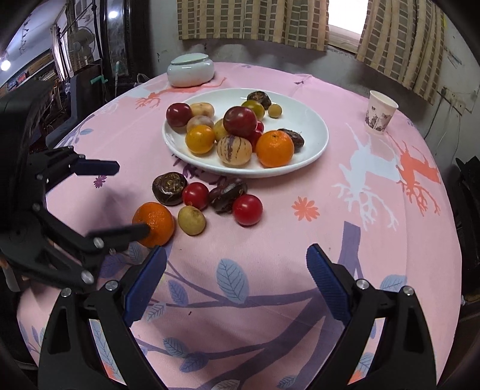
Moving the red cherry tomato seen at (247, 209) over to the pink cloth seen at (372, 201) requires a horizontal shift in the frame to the right.
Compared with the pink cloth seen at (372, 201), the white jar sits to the left in the photo.
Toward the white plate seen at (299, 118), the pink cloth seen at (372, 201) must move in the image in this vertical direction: up.
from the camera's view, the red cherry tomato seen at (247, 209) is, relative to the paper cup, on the left.
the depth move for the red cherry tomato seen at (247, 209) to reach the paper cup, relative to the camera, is farther
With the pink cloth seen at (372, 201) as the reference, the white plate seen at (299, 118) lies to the left in the picture.
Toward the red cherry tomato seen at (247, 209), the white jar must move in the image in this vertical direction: down.
